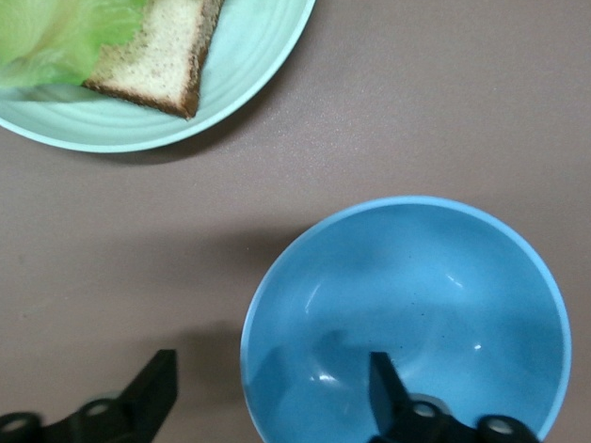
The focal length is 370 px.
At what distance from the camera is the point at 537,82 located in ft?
0.62

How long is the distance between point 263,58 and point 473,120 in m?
0.11

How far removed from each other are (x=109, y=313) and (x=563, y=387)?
217mm

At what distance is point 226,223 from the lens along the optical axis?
0.19 m

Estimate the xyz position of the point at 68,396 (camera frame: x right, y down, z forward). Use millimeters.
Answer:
(-127, 98, 202)

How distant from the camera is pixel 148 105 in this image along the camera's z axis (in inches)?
6.94

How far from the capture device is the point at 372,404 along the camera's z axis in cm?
14.3

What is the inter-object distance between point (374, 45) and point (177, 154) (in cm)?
11.6

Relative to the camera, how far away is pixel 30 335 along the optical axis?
199 millimetres

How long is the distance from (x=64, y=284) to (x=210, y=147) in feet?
0.36

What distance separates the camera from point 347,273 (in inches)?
7.04

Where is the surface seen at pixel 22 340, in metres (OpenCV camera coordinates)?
(-0.151, 0.065, 0.199)

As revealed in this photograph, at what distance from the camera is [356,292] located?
7.20 inches

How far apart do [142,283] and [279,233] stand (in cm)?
7.9

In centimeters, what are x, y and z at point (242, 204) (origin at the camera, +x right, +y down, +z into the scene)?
(-2.8, -0.9, 19.3)

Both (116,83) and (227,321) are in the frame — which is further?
(227,321)

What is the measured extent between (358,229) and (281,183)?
0.174ft

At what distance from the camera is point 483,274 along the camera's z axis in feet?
0.54

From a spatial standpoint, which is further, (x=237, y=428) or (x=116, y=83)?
(x=237, y=428)

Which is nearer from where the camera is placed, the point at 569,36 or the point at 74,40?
the point at 74,40

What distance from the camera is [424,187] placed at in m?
0.19
